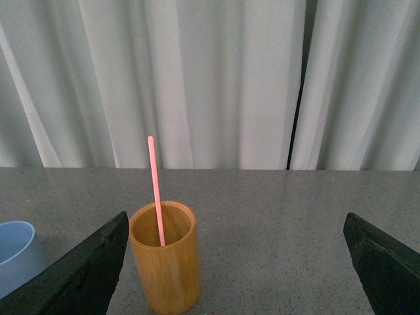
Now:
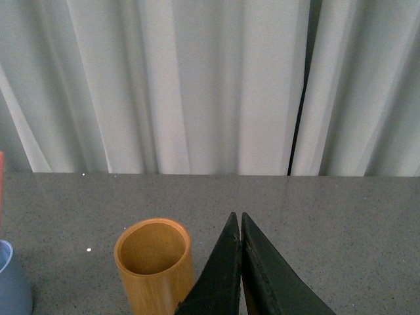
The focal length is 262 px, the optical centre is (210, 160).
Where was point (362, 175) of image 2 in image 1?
[358, 169]
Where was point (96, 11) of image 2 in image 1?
[106, 14]
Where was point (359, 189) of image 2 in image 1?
[354, 182]
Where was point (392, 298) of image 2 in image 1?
hidden
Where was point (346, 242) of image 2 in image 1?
[340, 229]
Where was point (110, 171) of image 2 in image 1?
[117, 166]
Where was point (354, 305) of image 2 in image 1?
[346, 284]
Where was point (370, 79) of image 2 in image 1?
[363, 76]
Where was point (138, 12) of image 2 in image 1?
[145, 15]
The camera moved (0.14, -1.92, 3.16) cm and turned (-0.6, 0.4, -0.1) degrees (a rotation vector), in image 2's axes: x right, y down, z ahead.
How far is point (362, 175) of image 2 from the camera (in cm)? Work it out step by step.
In image 1: (358, 169)
Lens distortion: small
With the camera's turn undone = (358, 169) rotated by (0.6, -0.4, 0.1) degrees = (356, 166)
Parallax in y = 166 − 175 = -9 px, too small to triangulate
Depth ≈ 62.7 cm
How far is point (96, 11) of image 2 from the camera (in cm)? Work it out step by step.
In image 1: (106, 14)
Lens distortion: small
With the camera's turn undone = (106, 14) rotated by (0.6, -0.4, 0.1) degrees = (104, 10)
Parallax in x = 104 − 96 = 8 px, too small to triangulate
Depth ≈ 45.0 cm
